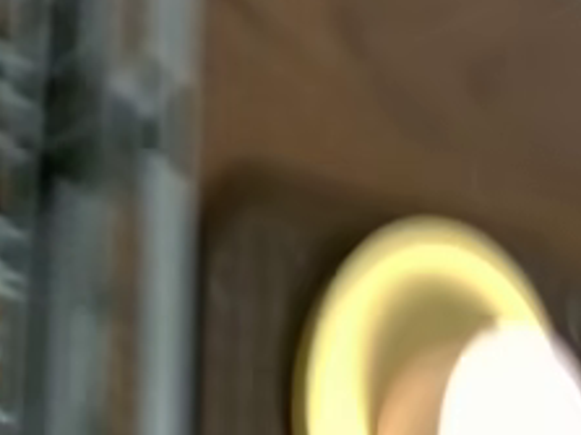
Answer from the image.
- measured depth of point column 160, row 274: 236 mm
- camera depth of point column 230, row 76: 408 mm
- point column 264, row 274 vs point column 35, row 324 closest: point column 35, row 324
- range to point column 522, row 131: 554 mm
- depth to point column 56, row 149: 295 mm
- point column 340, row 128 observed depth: 449 mm
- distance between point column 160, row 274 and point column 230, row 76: 190 mm
